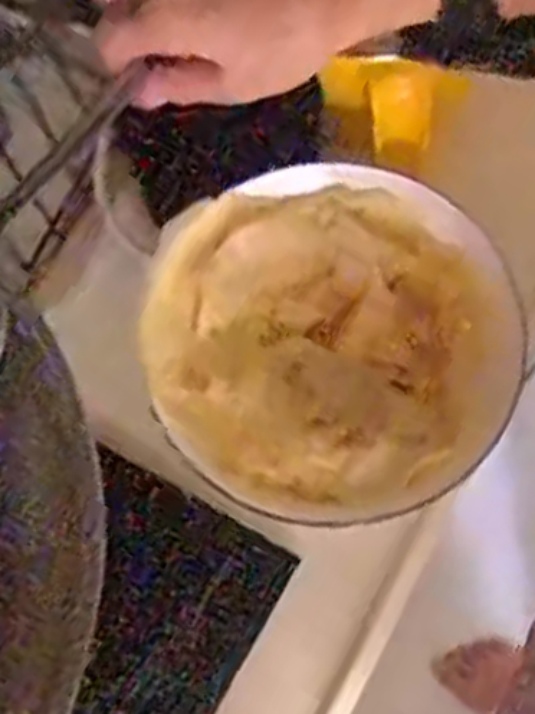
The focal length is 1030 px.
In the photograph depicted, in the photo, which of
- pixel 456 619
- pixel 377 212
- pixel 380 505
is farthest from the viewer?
pixel 456 619

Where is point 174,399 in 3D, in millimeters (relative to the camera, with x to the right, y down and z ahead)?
(-48, 22, 543)

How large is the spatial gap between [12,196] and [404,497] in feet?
0.861

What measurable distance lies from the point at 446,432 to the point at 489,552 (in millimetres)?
852

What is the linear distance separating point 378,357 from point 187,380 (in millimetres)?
104

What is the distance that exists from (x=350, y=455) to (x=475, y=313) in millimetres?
102

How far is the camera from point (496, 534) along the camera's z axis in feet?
4.342

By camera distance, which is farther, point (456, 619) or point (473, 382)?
point (456, 619)

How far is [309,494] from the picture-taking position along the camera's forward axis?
0.528 metres

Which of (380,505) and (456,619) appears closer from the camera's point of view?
(380,505)

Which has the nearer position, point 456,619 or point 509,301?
point 509,301

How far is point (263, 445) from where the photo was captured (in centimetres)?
54.1

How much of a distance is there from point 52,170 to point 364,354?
194 mm

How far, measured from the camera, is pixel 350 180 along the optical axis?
0.577 m

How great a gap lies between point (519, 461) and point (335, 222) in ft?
2.603

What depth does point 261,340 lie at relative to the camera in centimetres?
57.3

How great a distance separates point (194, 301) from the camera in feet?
1.853

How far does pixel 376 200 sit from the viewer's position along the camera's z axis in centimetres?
57.1

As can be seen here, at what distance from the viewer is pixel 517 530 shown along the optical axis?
4.329ft

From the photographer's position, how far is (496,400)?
0.530 metres

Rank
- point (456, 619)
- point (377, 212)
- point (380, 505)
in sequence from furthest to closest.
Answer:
point (456, 619) > point (377, 212) > point (380, 505)

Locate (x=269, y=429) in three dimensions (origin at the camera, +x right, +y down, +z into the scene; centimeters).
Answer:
(0.1, 3.8, 54.8)

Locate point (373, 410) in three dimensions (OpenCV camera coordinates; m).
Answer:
(0.056, 0.029, 0.547)
